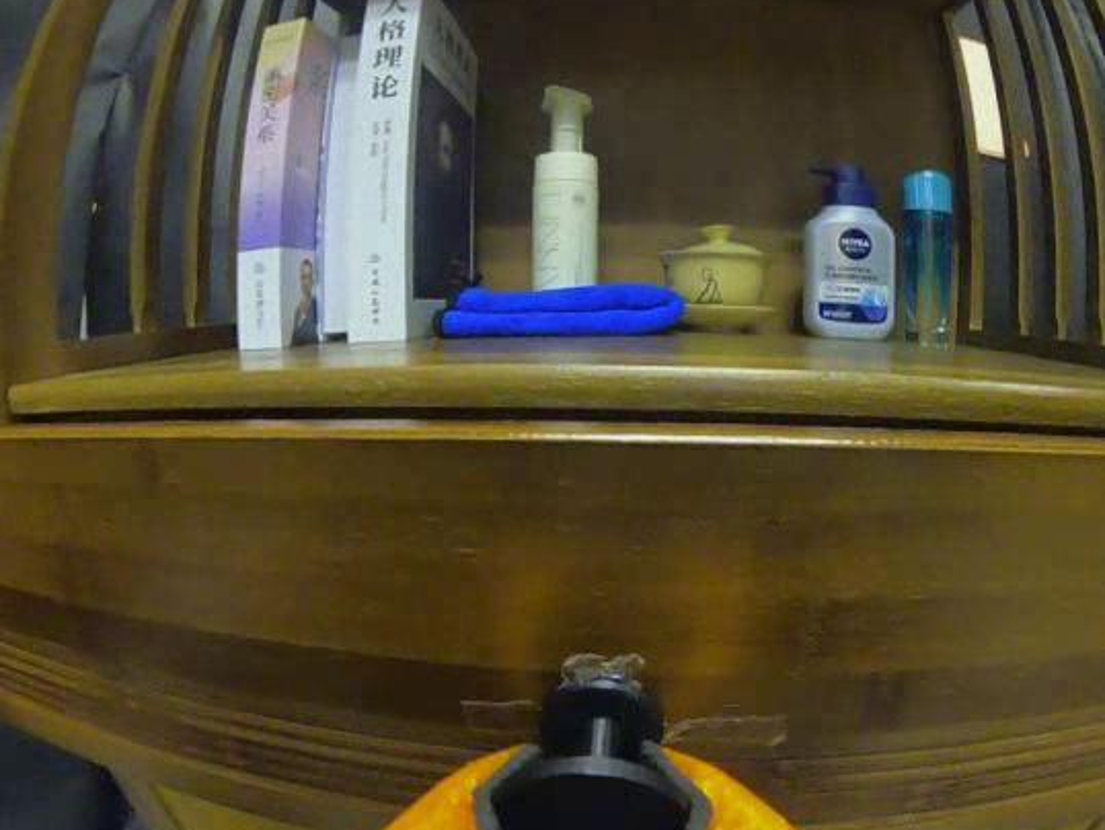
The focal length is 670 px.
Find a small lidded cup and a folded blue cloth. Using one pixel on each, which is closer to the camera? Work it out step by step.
Small lidded cup: pixel (715, 276), depth ~ 40.5 cm
Folded blue cloth: pixel (559, 311), depth ~ 35.6 cm
Depths: 35.6 < 40.5
Answer: folded blue cloth
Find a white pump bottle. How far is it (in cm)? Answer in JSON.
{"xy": [565, 198], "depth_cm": 38.5}
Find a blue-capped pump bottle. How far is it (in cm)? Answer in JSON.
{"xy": [849, 259], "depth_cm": 39.3}
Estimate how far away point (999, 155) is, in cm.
38.7
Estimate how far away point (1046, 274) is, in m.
0.35
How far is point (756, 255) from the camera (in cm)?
40.4
